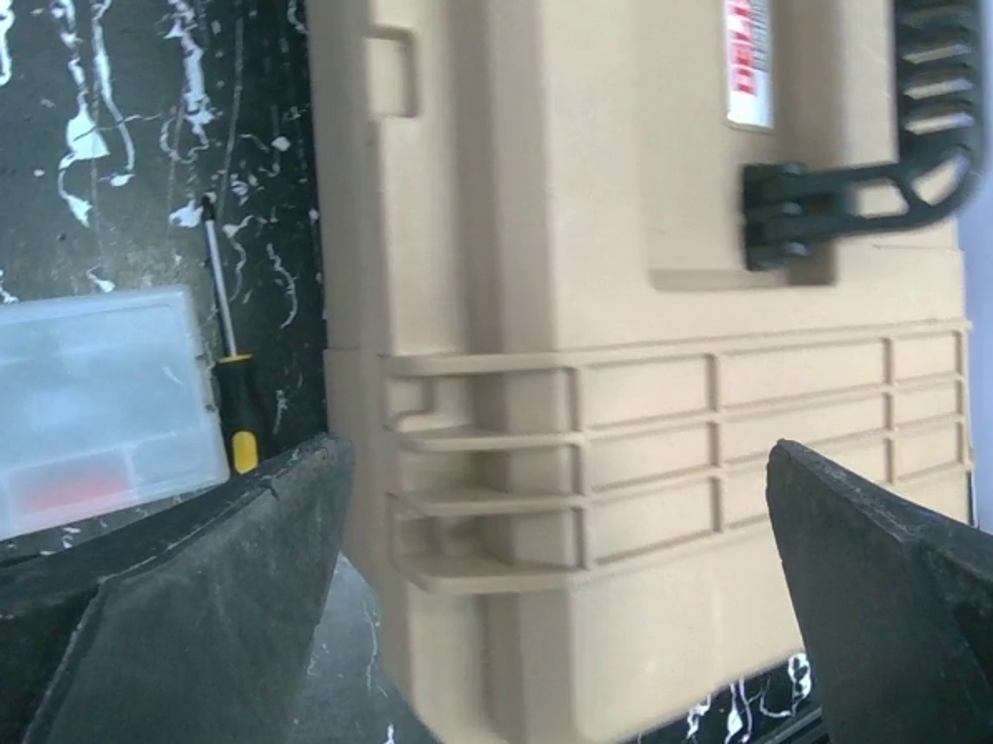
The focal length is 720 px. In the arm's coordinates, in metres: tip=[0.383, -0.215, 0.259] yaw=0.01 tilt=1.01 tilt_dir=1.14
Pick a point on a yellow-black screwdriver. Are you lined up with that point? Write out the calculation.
Yellow-black screwdriver: pixel (241, 409)
Where the gripper would land if lowered vertically: (473, 437)
Error right in the picture ≈ -0.018 m
Error up in the picture ≈ -0.003 m
Picture right, in the arm's axes = (cos(yaw), sin(yaw)) = (cos(0.01), sin(0.01)) = (1.000, 0.010)
Picture up, in the arm's axes = (-sin(yaw), cos(yaw)) = (-0.010, 1.000)
Move = error right × picture right + error up × picture up = -0.018 × (1.000, 0.010) + (-0.003) × (-0.010, 1.000) = (-0.018, -0.003) m
New position = tip + move = (0.383, -0.215) + (-0.018, -0.003) = (0.365, -0.218) m
Length of the move = √((-0.018)² + (-0.003)²) = 0.018 m
Lined up (within 0.02 m)? 0.018 < 0.02, so yes
